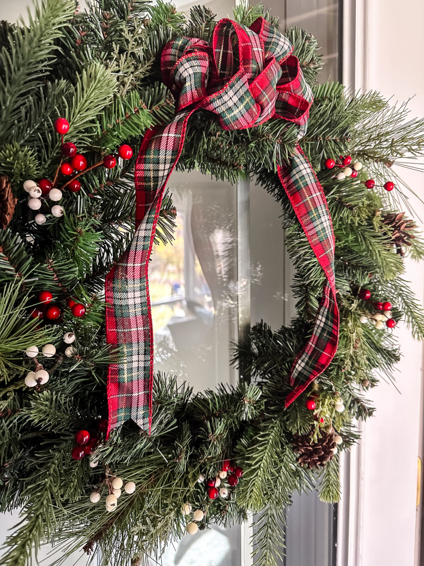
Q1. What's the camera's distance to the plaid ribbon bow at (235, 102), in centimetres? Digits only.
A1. 51.2

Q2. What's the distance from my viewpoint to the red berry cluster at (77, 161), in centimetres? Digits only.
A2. 43.3

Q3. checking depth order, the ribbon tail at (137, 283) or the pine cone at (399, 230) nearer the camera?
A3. ribbon tail

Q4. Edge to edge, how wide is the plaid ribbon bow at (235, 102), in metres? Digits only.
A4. 0.200

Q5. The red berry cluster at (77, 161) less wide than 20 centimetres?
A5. Yes.

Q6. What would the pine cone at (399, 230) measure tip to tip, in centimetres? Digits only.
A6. 5.7

